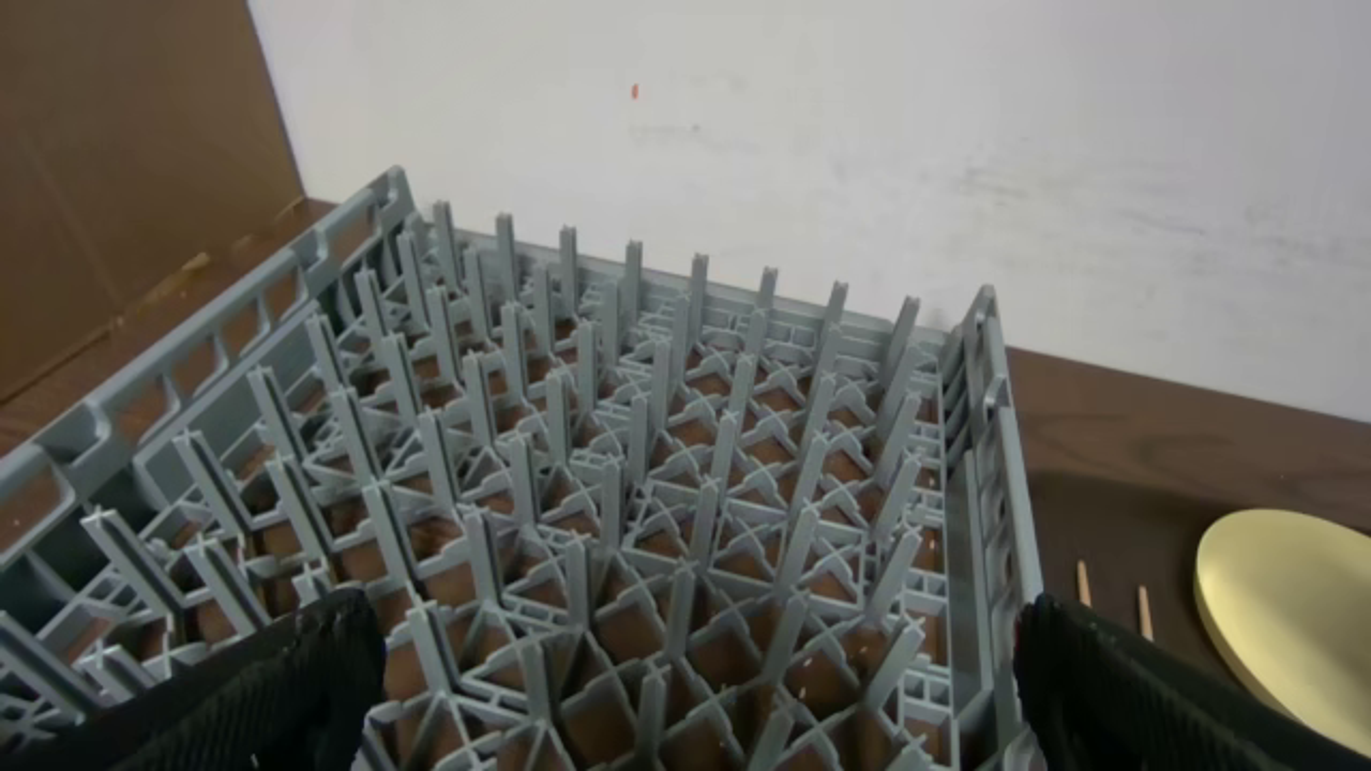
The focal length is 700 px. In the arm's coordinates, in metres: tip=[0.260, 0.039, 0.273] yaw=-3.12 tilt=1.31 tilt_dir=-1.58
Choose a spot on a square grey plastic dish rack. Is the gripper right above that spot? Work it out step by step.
Square grey plastic dish rack: at (654, 480)
Where the gripper would land: below the picture
Error right in the picture ≈ 0.003 m
Error up in the picture ≈ 0.252 m
Picture right, in the arm's axes = (cos(yaw), sin(yaw)) = (cos(-3.12), sin(-3.12)) = (-1.000, -0.022)
Picture up, in the arm's axes = (-sin(yaw), cos(yaw)) = (0.022, -1.000)
Move = error right × picture right + error up × picture up = 0.003 × (-1.000, -0.022) + 0.252 × (0.022, -1.000) = (0.003, -0.252) m
Goal = tip + move = (0.260, 0.039) + (0.003, -0.252) = (0.263, -0.213) m
Length of the move = √(0.003² + (-0.252)²) = 0.252 m
Lined up (within 0.02 m)? 0.252 ≥ 0.02, so no
